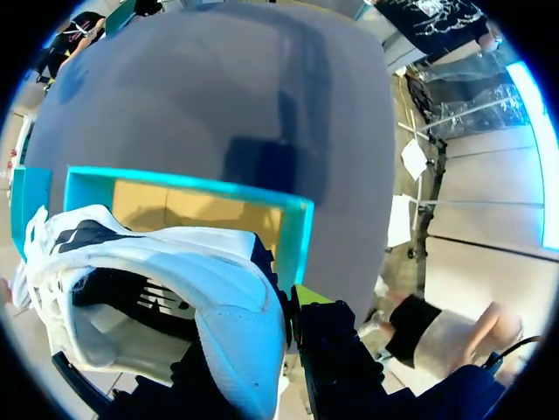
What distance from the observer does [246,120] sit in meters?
0.306

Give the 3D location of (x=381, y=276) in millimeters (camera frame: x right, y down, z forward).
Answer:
(813, 494, 1233)

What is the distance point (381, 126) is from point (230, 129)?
0.331 meters

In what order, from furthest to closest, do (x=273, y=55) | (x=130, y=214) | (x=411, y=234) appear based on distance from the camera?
(x=411, y=234) > (x=273, y=55) > (x=130, y=214)

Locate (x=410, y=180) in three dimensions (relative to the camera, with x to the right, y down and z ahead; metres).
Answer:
(1.100, -0.276, 1.223)

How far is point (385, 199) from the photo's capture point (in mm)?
350

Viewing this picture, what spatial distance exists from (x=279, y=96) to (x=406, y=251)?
60.11 inches

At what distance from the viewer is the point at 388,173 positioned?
348mm

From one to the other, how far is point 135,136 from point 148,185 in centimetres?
12.5

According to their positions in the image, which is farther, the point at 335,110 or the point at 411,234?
the point at 411,234

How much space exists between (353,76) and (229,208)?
422 mm

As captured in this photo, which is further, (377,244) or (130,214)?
(377,244)

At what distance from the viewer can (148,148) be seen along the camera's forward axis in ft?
0.927

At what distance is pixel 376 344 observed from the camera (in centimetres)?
133.2

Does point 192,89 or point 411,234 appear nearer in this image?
point 192,89

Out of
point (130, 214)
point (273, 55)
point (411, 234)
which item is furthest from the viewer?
point (411, 234)

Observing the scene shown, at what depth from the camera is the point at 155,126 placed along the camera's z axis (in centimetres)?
28.2

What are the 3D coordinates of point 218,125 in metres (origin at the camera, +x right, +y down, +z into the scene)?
(-0.109, -0.162, 0.300)

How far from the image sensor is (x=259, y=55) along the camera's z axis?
0.300 m

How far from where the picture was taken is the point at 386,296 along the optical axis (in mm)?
1187

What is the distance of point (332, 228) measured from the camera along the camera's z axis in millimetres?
335

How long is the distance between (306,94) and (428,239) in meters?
1.499

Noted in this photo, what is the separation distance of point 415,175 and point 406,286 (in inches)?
38.68
